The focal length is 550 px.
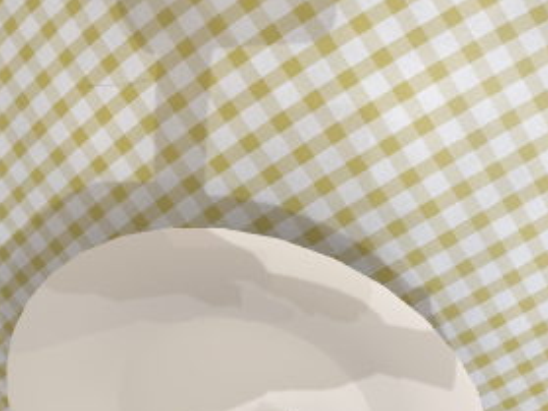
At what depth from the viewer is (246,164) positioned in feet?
0.497

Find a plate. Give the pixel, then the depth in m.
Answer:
(219,380), 0.170 m

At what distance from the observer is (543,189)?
13.9 centimetres

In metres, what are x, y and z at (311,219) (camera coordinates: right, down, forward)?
(0.010, 0.004, 0.153)

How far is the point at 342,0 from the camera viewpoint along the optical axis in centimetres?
13.4

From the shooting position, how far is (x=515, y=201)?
14.1cm

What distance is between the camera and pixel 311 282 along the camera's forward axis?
0.456 ft

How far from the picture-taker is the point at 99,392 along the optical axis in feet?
0.581

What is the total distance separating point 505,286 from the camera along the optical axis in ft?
0.488

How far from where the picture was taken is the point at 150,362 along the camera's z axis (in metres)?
0.173
